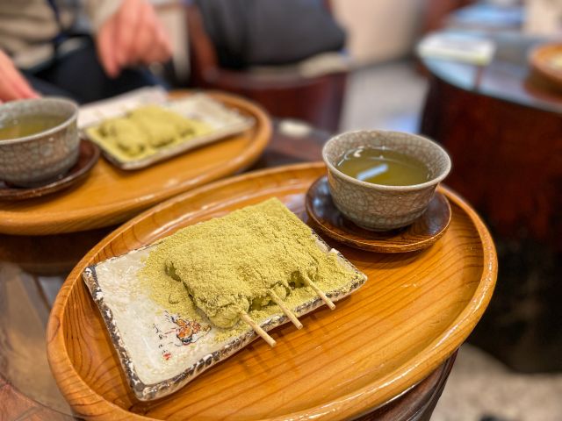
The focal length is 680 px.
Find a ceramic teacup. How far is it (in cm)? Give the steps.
Pixel: (380, 196)
Edge pixels: (329, 185), (448, 173)
Size in pixels = √((448 - 329)² + (185 - 173)²) = 120 px
Actual size ≈ 9.1 cm
Depth = focal length × actual size / size in pixels = 680 × 9.1 / 120 = 51.6 cm
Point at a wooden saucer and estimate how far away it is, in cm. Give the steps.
Pixel: (376, 239)
Edge pixels: (307, 212), (444, 231)
Size in pixels = √((444 - 307)² + (231 - 212)²) = 138 px
Actual size ≈ 10.9 cm
Depth = focal length × actual size / size in pixels = 680 × 10.9 / 138 = 53.7 cm
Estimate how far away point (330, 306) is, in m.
0.476
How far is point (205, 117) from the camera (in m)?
0.727
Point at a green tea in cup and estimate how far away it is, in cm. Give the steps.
Pixel: (383, 167)
Edge pixels: (338, 160), (430, 174)
Size in pixels = √((430 - 338)² + (174 - 160)²) = 93 px
Actual size ≈ 7.6 cm
Depth = focal length × actual size / size in pixels = 680 × 7.6 / 93 = 55.6 cm
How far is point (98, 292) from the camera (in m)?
0.478
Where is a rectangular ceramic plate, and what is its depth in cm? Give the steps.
Pixel: (169, 334)
Edge pixels: (109, 329), (362, 284)
Size in pixels = √((362 - 109)² + (329 - 284)²) = 257 px
Actual size ≈ 17.2 cm
Depth = focal length × actual size / size in pixels = 680 × 17.2 / 257 = 45.5 cm
